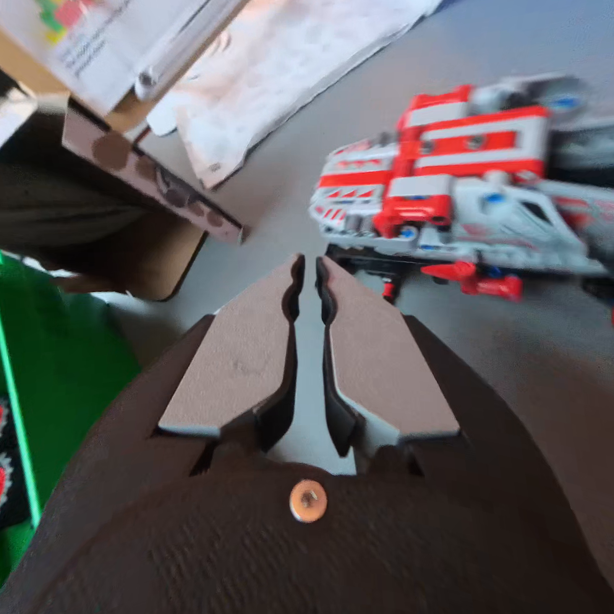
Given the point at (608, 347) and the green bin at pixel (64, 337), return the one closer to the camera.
the point at (608, 347)

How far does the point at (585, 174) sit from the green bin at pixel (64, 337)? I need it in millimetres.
303 mm

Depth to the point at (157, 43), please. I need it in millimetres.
269 mm

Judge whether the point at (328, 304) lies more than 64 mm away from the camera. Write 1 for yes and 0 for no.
1

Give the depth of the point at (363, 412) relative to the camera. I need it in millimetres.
69 mm

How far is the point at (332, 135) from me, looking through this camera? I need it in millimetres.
257 mm

